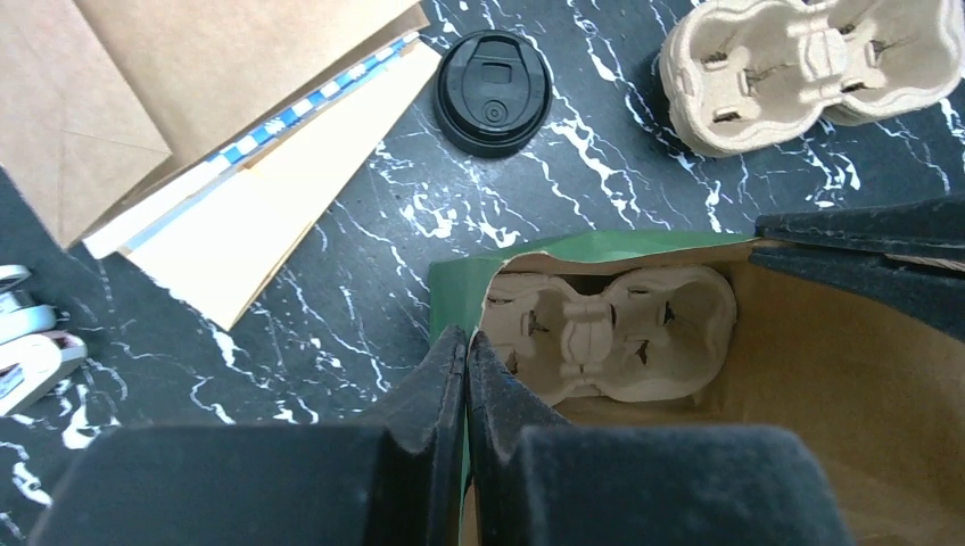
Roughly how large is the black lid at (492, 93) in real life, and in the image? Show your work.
Real size ~ 8.7 cm
Opposite edges: (492, 31), (492, 157)
Size in pixels = 157 - 31 = 126 px
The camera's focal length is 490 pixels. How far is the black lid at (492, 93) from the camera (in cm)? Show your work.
Depth = focal length * real size / size in pixels = 490 * 8.7 / 126 = 33.8 cm
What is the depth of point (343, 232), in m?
0.382
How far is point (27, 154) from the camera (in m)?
0.328
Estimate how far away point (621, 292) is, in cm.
32.3
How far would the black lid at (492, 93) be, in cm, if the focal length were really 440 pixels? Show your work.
Depth = focal length * real size / size in pixels = 440 * 8.7 / 126 = 30.4 cm
